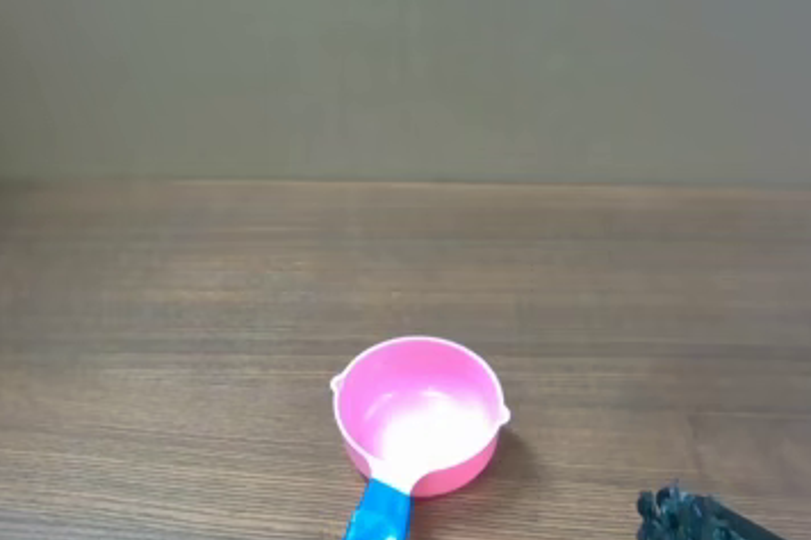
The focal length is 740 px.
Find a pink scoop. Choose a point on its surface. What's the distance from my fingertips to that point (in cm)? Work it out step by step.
Where the fingertips would meet: pixel (312, 527), depth ≈ 9.5 cm
Pink scoop: pixel (422, 413), depth ≈ 35.0 cm
Forward = object depth - fingertip depth = 35.0 - 9.5 = 25.5 cm
Right of the fingertips ≈ 4.9 cm
Down from the fingertips ≈ 3.6 cm
Straight-line distance = √(forward² + right² + down²) = √(25.5² + 4.9² + 3.6²) = 26.2 cm
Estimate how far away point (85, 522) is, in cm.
31.8
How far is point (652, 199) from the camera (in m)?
0.564
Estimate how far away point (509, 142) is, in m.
0.595
